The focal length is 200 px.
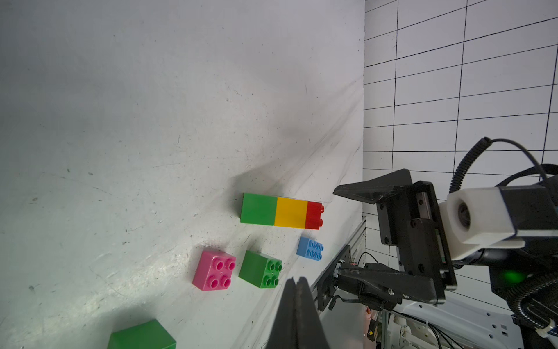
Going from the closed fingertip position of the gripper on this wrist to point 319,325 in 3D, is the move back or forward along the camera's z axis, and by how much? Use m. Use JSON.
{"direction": "back", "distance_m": 0.031}

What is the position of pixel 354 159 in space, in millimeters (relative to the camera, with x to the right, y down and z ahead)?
(207, -46, 615)

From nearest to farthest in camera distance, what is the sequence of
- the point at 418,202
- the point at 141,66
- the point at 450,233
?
the point at 141,66
the point at 450,233
the point at 418,202

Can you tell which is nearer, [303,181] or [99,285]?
[99,285]

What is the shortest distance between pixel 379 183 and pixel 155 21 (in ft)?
0.825

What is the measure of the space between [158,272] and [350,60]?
0.603 metres

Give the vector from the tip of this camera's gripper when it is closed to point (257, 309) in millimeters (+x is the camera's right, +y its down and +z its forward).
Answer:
(-45, 129, 184)

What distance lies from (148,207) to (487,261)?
1.154ft

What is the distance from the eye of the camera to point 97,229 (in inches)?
5.49

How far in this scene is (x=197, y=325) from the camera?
0.207 metres

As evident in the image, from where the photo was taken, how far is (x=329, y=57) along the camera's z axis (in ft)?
1.430

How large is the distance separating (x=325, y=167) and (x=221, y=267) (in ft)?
1.014

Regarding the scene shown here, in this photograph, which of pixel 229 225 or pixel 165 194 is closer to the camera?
pixel 165 194

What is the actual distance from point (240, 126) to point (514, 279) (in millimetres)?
353

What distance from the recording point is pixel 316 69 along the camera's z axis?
1.277 ft

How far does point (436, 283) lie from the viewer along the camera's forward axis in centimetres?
17.7

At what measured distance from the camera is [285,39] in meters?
0.304

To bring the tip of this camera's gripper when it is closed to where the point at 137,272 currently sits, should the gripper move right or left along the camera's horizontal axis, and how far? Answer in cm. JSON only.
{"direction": "left", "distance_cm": 12.4}

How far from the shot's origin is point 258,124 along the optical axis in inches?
10.44

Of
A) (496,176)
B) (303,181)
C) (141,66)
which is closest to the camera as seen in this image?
(141,66)

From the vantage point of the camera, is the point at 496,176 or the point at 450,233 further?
the point at 496,176

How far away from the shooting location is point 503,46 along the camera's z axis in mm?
487

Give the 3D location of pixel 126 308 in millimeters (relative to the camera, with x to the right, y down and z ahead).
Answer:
(-129, 99, 155)

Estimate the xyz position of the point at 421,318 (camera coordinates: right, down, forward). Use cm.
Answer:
(26.9, 27.1, 39.7)

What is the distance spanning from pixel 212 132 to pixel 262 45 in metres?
0.142

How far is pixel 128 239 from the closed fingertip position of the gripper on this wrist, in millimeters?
140

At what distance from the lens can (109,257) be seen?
0.476ft
